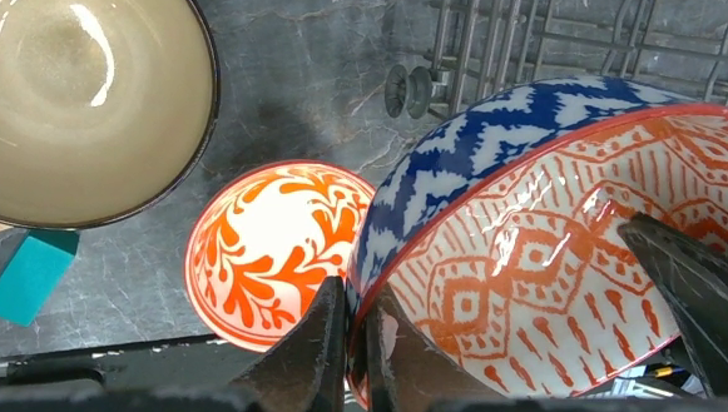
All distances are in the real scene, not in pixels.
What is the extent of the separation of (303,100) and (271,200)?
61mm

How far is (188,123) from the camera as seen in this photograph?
0.25 metres

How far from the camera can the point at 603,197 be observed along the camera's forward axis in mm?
169

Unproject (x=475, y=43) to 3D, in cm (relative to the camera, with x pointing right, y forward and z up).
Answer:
(6.9, 33.8, 10.1)

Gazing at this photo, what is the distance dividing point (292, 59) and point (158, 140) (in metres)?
0.09

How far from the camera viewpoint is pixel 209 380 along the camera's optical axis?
1.198 ft

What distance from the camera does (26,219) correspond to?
0.751ft

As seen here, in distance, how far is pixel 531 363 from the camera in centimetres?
17.9

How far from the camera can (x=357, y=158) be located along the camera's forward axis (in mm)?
342

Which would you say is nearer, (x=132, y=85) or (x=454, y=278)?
(x=454, y=278)

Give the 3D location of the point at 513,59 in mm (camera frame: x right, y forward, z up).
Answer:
(96, 350, 94)

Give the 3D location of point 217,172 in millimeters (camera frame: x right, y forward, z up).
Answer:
(-86, 316, 20)

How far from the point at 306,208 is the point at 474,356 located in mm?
152

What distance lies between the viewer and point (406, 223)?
10.4 centimetres

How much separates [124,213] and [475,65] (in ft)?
0.74

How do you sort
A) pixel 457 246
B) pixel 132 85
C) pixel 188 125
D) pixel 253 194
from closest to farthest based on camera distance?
pixel 457 246 → pixel 188 125 → pixel 132 85 → pixel 253 194

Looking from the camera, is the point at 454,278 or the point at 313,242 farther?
the point at 313,242

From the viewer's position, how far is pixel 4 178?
0.23 m

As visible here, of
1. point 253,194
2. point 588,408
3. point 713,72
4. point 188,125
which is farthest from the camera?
point 713,72

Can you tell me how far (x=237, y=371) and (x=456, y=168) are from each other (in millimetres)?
311

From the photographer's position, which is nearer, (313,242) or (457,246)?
(457,246)

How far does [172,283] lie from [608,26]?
13.01 inches

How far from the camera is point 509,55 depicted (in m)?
0.35
